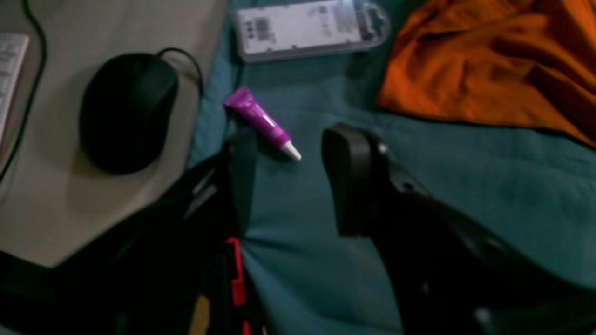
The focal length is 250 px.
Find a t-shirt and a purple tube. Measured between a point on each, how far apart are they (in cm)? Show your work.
T-shirt: pixel (493, 65), depth ≈ 24.8 cm
Purple tube: pixel (263, 123), depth ≈ 21.8 cm
Difference across the image ≈ 23.2 cm
Depth difference = 24.8 - 21.8 = 3.0 cm
Straight-line distance = sqrt(difference across the image^2 + depth difference^2) = sqrt(23.2^2 + 3.0^2) = 23.4 cm
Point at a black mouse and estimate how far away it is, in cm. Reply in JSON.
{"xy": [126, 111], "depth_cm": 19.1}
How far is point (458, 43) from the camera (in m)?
0.248
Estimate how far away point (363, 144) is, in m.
0.084
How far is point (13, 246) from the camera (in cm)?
20.0
